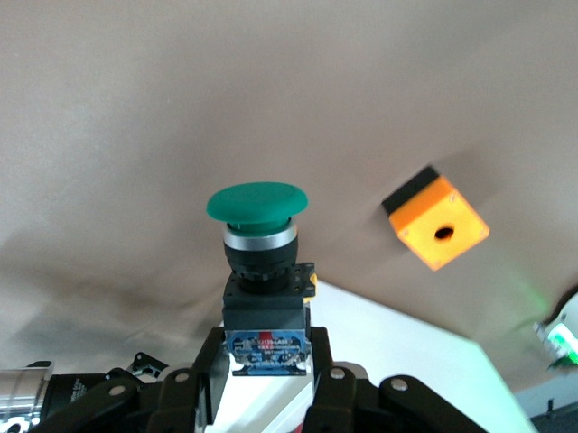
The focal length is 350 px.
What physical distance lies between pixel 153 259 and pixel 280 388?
226 millimetres

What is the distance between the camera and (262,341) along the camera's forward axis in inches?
5.56

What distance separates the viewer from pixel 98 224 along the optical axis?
41.4 centimetres

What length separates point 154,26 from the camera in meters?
0.30

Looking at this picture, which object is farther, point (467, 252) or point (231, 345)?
point (467, 252)

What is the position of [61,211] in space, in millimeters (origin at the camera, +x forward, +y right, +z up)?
(399, -265, 7)

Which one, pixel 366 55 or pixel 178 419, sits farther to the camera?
pixel 366 55

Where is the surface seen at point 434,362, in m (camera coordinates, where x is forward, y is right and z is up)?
(0.487, 0.202, -0.203)

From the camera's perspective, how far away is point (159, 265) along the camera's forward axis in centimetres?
45.5

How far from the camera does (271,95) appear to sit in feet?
1.12

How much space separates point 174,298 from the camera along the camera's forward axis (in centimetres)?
49.1

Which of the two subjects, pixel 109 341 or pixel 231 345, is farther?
pixel 109 341

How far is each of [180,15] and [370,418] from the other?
326 millimetres

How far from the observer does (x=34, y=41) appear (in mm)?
302

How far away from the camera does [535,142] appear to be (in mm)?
386

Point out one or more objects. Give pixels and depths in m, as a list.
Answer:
- button (259, 244): 0.129 m

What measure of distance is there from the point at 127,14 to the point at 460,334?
63.1 centimetres

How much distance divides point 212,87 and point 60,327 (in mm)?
427
